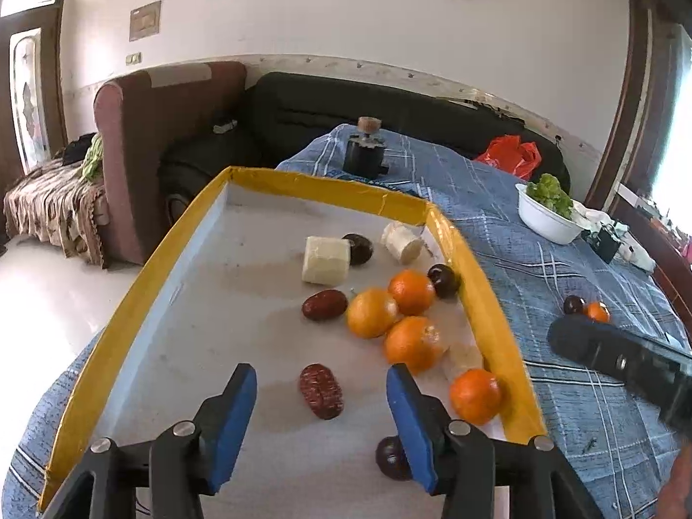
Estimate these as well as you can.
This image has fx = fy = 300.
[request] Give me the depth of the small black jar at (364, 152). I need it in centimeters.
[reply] About 40.4cm.
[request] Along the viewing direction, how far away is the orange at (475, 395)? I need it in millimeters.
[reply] It's roughly 147mm from the lens.
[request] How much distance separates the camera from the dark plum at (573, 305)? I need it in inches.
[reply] Maybe 9.9in.
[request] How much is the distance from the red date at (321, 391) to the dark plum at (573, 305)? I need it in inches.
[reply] Around 12.0in.
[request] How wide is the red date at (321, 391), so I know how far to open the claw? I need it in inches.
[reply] It's about 0.8in across.
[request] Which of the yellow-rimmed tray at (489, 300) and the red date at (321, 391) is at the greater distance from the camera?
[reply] The yellow-rimmed tray sits farther back.
